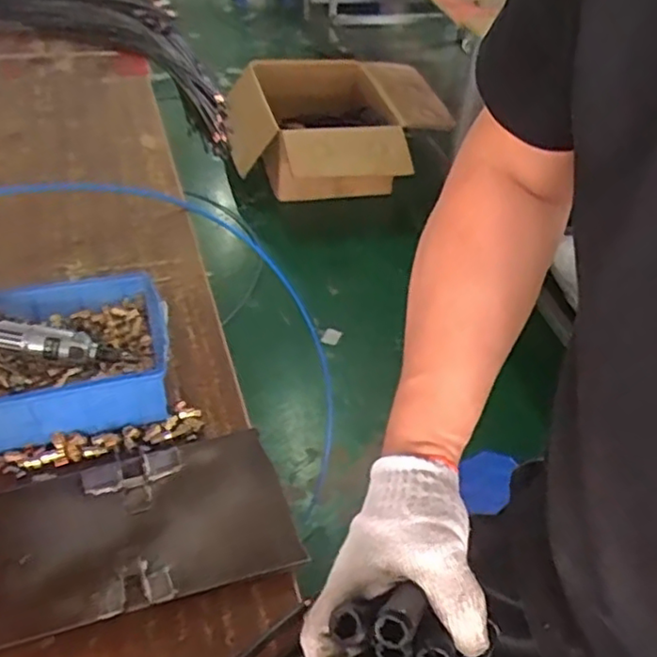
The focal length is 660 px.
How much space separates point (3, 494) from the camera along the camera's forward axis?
0.67 meters

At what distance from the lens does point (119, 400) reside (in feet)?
2.36

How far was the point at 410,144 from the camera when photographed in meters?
2.78

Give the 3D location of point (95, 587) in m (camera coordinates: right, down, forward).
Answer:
(-0.218, 0.243, 0.601)

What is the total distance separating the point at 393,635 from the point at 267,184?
2418mm

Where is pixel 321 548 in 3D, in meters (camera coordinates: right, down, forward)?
(-0.016, 0.507, 1.479)

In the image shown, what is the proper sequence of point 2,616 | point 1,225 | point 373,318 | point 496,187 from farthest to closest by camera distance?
1. point 373,318
2. point 1,225
3. point 2,616
4. point 496,187

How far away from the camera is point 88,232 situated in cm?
108.2

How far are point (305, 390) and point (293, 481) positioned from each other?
479 millimetres

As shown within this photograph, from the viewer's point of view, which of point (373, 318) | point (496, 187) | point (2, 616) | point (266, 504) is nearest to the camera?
point (496, 187)

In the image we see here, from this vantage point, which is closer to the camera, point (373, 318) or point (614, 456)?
point (614, 456)

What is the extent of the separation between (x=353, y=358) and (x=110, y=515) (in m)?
1.38

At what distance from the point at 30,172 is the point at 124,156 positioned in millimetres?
187

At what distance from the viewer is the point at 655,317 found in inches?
10.73

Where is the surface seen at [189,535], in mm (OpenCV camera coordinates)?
(-140, 210, 652)

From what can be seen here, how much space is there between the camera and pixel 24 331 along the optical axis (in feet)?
2.52

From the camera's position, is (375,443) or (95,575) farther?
(375,443)

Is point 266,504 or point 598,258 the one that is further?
point 266,504

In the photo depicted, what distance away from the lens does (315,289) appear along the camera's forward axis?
2229mm

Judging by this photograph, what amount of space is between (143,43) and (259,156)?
0.92m

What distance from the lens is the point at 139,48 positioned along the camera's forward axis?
169.4 cm

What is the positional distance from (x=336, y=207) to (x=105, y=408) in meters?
1.92

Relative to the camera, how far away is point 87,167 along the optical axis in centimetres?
136.6
